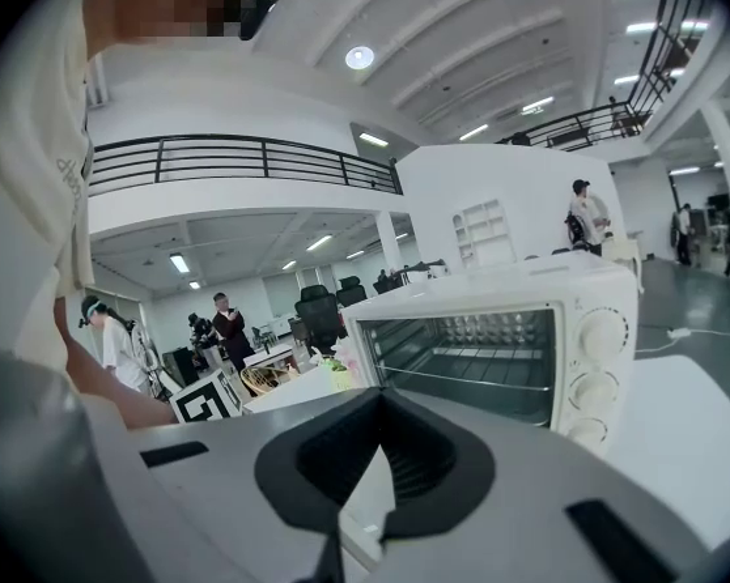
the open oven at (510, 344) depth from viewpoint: 0.37 meters
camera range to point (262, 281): 6.99 meters
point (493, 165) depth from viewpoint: 2.74 meters
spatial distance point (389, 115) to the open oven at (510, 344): 6.82 meters
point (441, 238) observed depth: 3.78 meters
